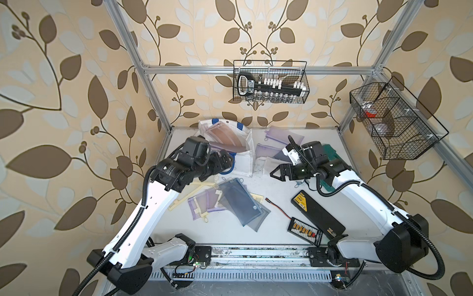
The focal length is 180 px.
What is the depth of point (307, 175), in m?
0.66
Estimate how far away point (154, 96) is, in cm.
105.6
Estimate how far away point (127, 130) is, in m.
0.85
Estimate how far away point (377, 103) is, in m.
0.89
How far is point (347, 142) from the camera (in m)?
1.23
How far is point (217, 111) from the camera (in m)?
1.17
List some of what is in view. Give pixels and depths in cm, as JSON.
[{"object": "pink mesh pouch", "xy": [219, 129], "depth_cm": 96.6}, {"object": "aluminium frame", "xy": [375, 75], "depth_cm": 92.8}, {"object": "black charger board", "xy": [313, 234], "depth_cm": 79.5}, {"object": "purple mesh pouch", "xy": [261, 150], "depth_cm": 113.5}]
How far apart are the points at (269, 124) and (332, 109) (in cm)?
40.9
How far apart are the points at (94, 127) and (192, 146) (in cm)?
45.4
